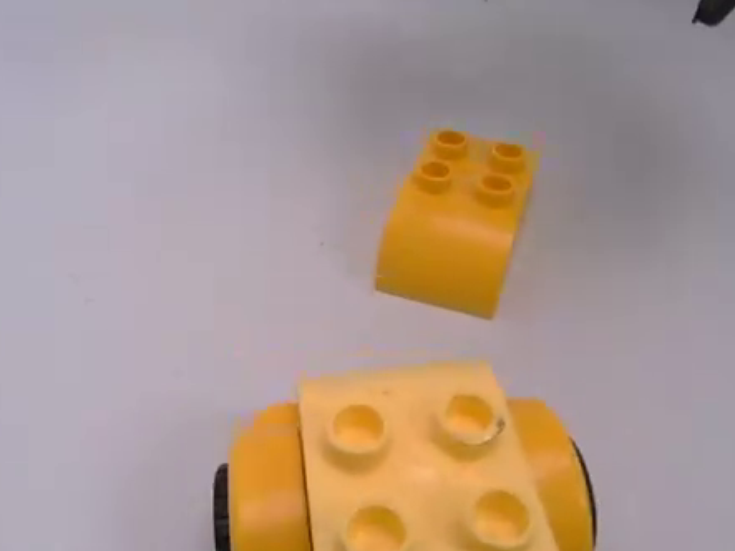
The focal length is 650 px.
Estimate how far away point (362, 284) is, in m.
0.174
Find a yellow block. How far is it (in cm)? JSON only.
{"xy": [460, 206], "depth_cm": 16.3}
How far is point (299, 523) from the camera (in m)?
0.094
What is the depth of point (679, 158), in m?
0.222
